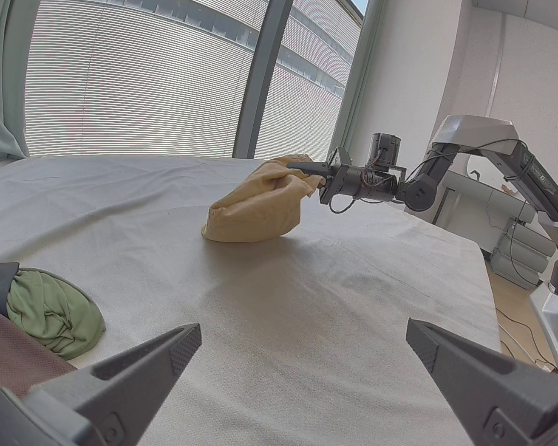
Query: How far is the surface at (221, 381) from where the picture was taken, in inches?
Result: 8.1 inches
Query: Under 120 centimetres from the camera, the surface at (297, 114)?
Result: No
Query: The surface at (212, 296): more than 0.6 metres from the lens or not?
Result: No
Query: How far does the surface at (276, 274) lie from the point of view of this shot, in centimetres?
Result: 39.9 centimetres
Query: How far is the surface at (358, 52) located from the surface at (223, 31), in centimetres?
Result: 133.4 centimetres
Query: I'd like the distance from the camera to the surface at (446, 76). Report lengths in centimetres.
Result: 137.1 centimetres
